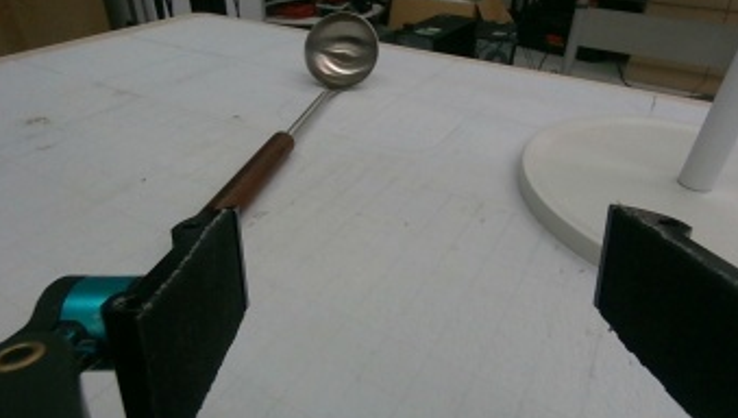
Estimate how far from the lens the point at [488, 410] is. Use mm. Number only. 172
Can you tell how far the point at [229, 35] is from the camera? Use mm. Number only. 593
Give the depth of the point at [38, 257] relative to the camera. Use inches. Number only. 9.4
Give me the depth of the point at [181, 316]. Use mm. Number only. 72
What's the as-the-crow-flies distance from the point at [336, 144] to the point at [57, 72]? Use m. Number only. 0.325
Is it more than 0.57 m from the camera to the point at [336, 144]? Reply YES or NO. NO
